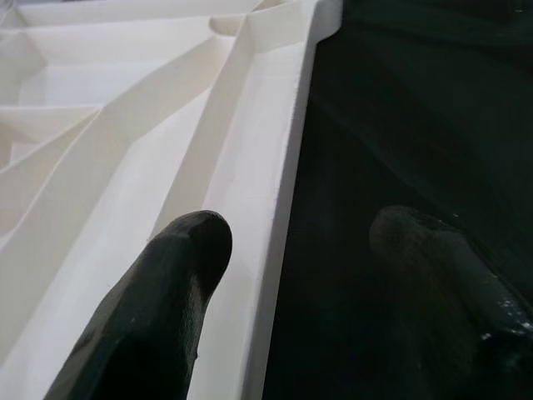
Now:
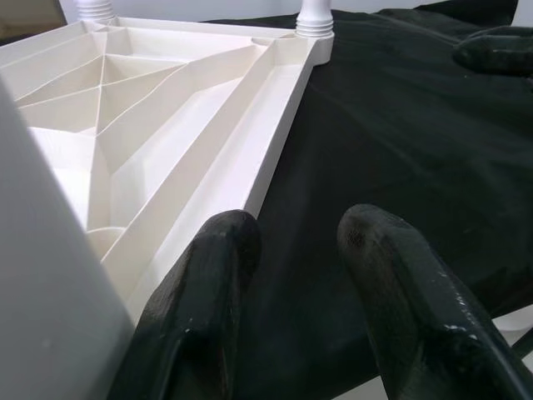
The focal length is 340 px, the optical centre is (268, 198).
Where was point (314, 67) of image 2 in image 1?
[318, 43]
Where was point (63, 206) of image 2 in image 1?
out of view
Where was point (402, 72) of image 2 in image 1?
[466, 31]
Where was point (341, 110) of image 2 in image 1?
[380, 144]
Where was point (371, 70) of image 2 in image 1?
[412, 35]
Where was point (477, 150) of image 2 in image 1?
out of view
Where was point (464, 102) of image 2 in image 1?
out of view
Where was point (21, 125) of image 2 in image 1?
out of view
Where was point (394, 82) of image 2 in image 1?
[457, 57]
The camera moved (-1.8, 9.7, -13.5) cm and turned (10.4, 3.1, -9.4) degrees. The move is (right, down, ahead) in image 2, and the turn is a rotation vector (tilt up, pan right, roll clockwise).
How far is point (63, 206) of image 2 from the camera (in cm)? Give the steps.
Match in image 1: out of view, so can't triangulate
Estimated depth: about 5.7 cm
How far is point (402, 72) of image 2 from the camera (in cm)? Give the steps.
Match in image 1: (466, 31)
Lens distortion: small
With the camera's turn undone = (466, 31) rotated by (-10.4, -3.1, 9.4) degrees = (449, 135)
Shift in y = 135 - 72 = 63 px
Pixels from centre = 135 - 198 = -63 px
Depth = (focal length * move down - pixels from centre * move ahead) / shift = (340 * 9.7 - (-63) * (-13.5)) / 63 = (3298 - 850.5) / 63 = 2447.5 / 63 = 38.8 cm
